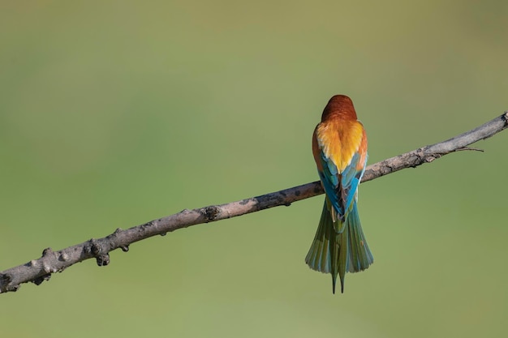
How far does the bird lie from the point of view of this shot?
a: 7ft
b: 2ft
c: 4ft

c: 4ft

